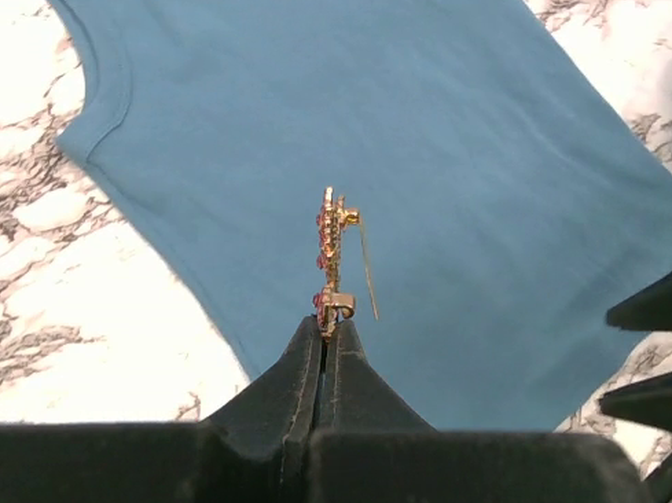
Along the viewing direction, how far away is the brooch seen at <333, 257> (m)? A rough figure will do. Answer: roughly 0.12 m
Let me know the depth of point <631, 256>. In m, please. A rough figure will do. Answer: roughly 0.40 m
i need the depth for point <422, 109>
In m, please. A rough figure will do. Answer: roughly 0.39 m
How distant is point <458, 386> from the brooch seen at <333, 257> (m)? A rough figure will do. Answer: roughly 0.26 m
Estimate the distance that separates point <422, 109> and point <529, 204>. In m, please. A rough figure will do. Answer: roughly 0.10 m
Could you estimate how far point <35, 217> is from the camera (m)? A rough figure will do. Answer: roughly 0.32 m
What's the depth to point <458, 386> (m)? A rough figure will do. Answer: roughly 0.35 m
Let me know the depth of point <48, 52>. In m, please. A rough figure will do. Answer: roughly 0.34 m
